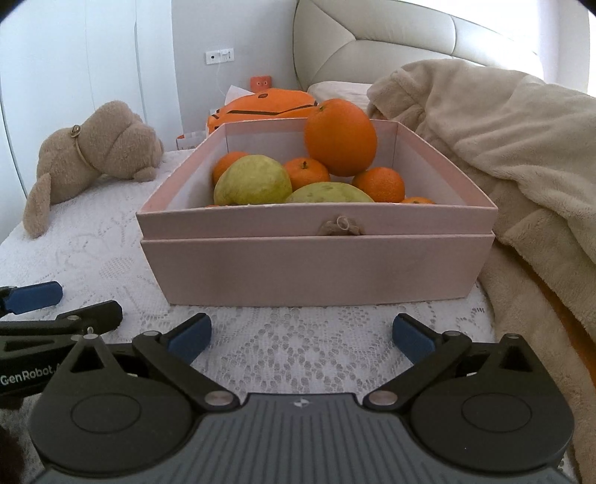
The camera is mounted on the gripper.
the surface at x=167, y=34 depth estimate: 106.8 cm
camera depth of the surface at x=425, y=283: 14.9 cm
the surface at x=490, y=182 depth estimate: 18.0 cm
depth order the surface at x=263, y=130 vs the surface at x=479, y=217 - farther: The surface at x=263, y=130
